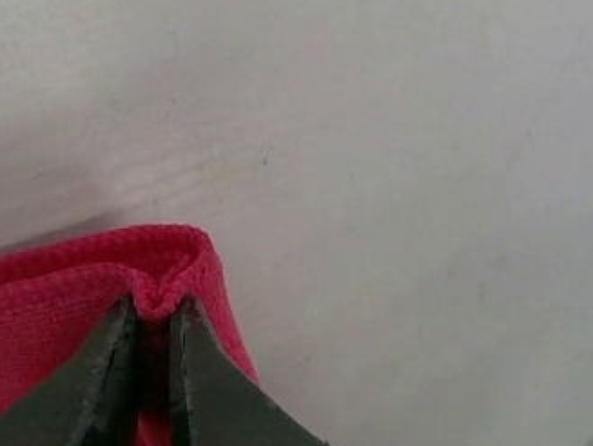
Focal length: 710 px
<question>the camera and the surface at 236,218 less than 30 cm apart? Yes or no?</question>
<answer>yes</answer>
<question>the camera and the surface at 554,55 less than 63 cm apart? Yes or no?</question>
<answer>yes</answer>
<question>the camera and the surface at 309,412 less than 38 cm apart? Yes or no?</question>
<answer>yes</answer>
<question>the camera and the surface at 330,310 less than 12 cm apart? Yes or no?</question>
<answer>no</answer>
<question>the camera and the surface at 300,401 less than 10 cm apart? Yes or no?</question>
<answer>no</answer>
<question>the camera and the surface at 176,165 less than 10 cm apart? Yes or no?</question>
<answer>no</answer>
